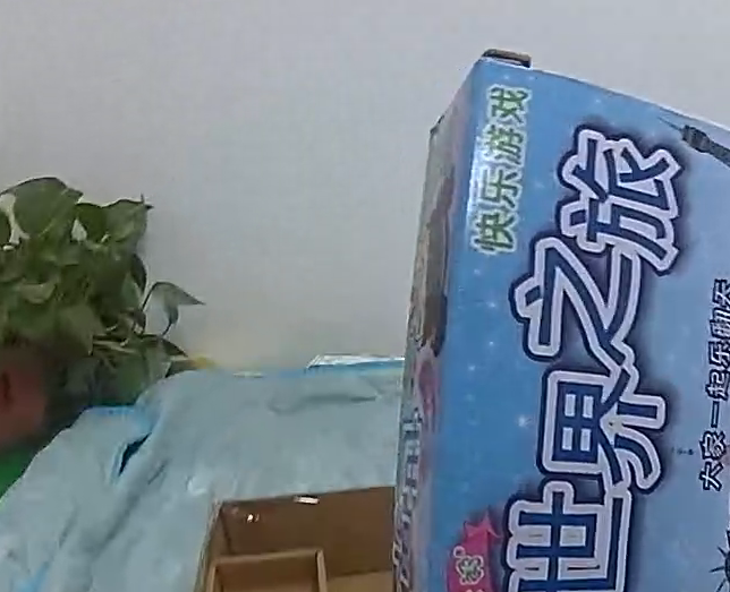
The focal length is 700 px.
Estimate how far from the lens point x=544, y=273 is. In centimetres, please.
10.3 centimetres
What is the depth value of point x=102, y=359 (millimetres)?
889 millimetres
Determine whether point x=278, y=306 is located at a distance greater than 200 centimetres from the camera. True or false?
False
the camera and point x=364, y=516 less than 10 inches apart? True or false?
False
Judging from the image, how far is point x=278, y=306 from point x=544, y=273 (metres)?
0.918 metres
